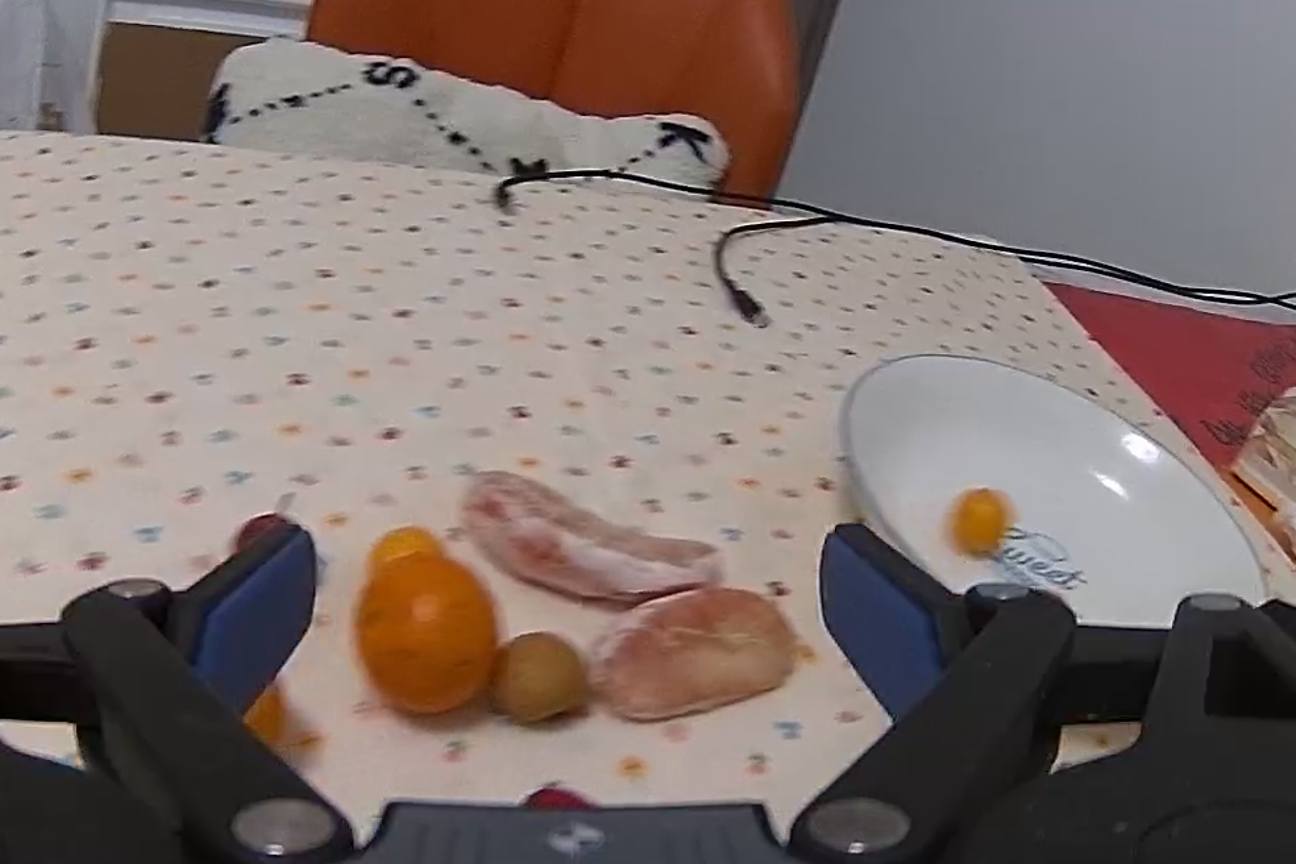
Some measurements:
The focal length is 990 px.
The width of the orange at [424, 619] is 3.7 centimeters.
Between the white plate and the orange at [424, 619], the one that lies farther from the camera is the white plate.
